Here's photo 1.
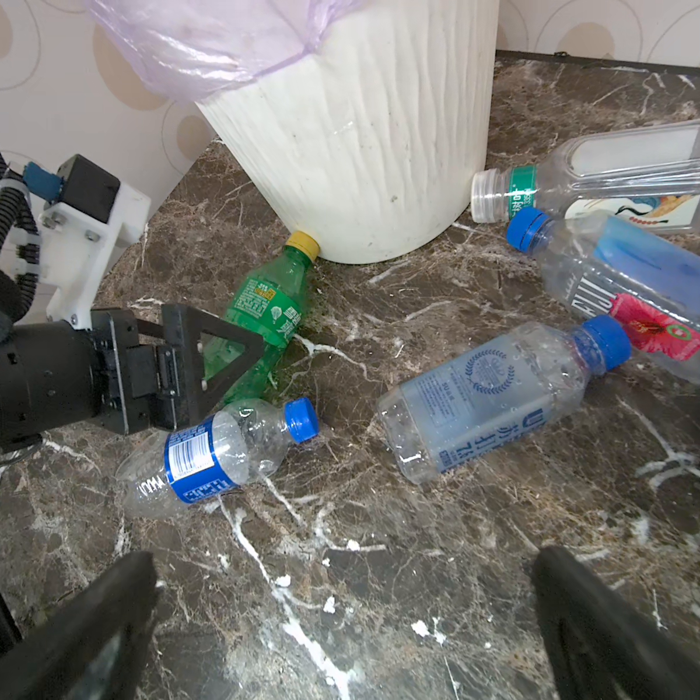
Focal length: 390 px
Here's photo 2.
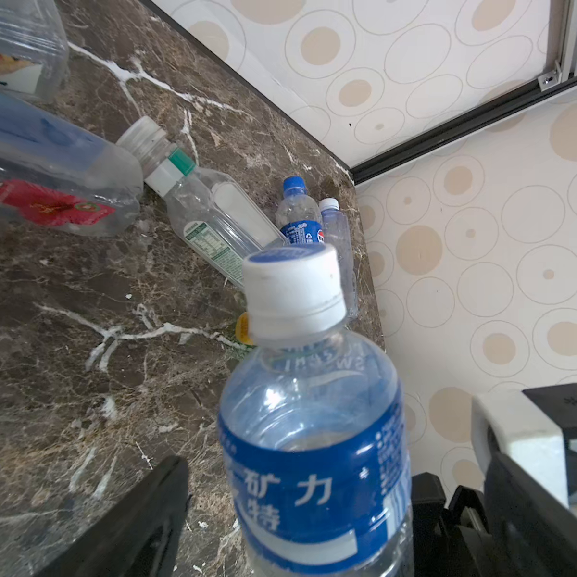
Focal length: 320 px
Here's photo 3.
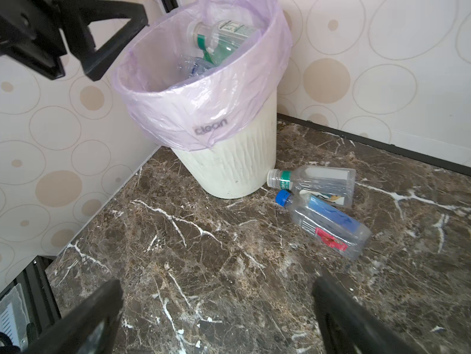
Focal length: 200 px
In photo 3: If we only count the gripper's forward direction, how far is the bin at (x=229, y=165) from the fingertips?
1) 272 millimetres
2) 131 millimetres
1
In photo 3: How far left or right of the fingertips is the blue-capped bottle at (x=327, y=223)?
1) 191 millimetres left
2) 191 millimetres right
2
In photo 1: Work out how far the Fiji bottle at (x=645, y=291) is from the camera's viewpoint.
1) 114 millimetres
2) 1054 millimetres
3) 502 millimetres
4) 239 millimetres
4
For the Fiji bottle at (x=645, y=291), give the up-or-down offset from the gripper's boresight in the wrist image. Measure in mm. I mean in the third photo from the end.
8 millimetres up.
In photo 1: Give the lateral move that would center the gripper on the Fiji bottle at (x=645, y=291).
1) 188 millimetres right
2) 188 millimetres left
1
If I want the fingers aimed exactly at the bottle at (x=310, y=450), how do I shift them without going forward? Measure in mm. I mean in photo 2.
6 millimetres left / 13 millimetres up.
